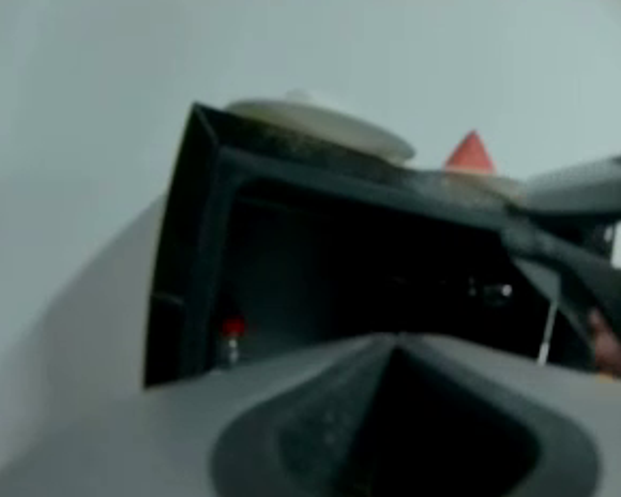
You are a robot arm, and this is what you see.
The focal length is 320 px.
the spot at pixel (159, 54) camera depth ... 46.8cm
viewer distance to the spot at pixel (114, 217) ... 50.5cm
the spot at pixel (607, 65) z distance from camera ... 74.0cm
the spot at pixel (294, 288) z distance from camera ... 53.8cm
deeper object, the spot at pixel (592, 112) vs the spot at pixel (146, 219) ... the spot at pixel (592, 112)
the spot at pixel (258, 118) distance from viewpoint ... 18.5cm
